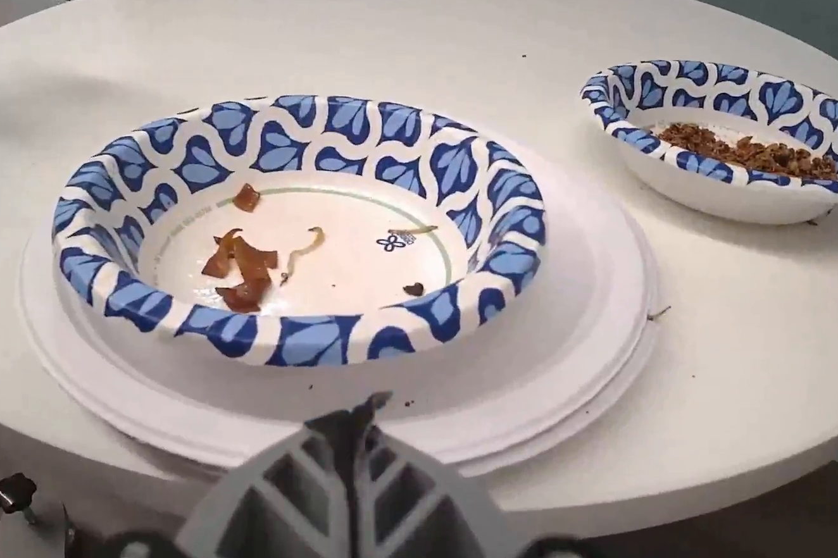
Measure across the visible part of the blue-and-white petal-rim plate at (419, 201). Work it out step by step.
Real size ~ 16.7 cm
Edge pixels: (52, 236), (545, 225)
Size in pixels = sqrt((545 - 52)**2 + (236 - 225)**2) = 493 px
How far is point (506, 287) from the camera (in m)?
0.184
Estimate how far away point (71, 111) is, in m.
0.444
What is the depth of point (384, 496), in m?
0.094
